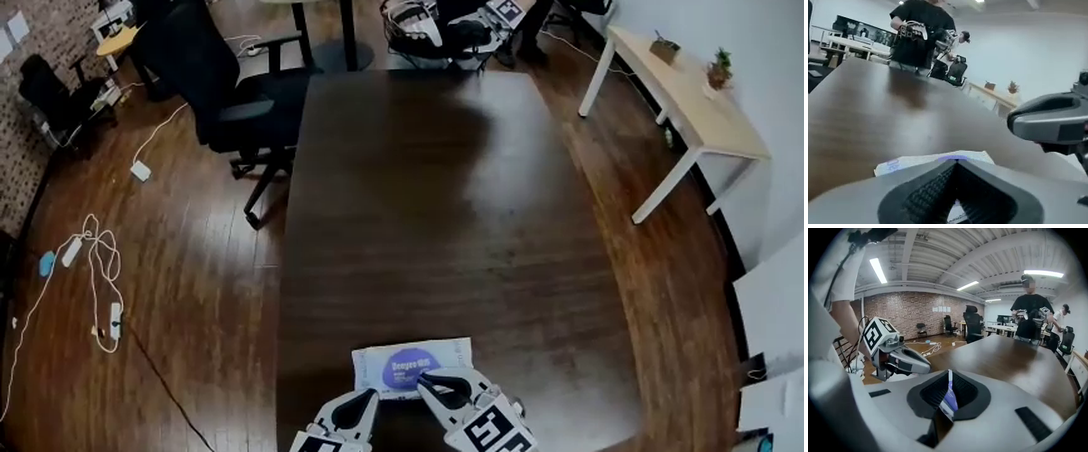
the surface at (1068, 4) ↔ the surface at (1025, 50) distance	1.258 meters
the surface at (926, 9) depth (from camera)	0.884 meters
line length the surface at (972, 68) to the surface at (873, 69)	3.249 meters
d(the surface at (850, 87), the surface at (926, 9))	0.892 meters
